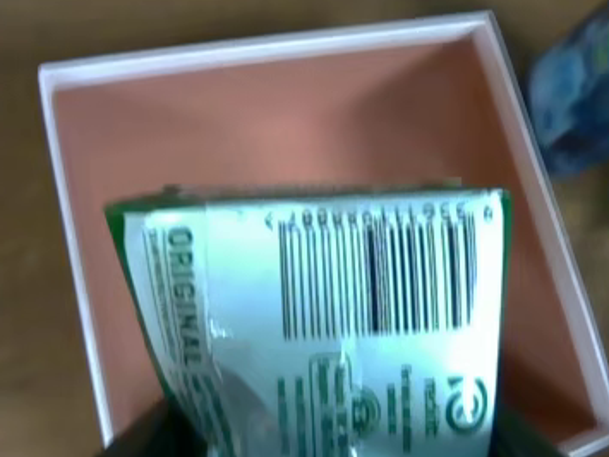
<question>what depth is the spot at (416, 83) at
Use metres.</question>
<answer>Depth: 0.285 m.</answer>
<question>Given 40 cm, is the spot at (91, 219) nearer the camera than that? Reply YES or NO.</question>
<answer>YES</answer>
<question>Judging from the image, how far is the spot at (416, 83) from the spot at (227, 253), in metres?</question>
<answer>It's about 0.237 m.</answer>
